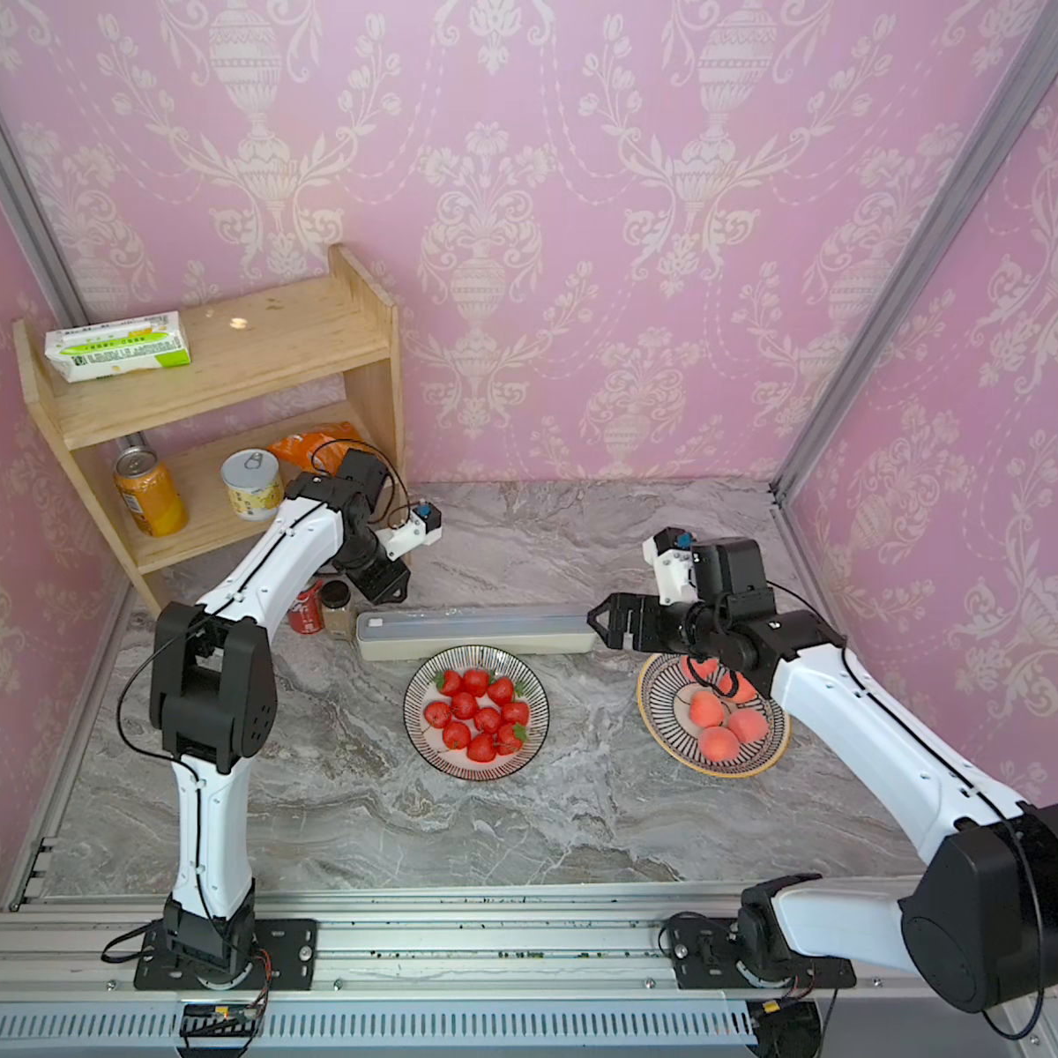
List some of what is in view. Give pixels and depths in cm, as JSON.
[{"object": "wooden two-tier shelf", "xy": [189, 434], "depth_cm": 117.0}, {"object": "white yellow tin can", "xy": [251, 478], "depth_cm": 86.4}, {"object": "orange drink can", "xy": [148, 488], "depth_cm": 80.1}]
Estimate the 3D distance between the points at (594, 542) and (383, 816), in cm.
58.1
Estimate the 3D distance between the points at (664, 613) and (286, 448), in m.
0.547
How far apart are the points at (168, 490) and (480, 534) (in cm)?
53.7
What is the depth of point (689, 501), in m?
1.219
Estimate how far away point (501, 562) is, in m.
1.123
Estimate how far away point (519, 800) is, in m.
0.868
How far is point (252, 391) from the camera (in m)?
0.742
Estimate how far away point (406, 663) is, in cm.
99.6
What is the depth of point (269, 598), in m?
0.574
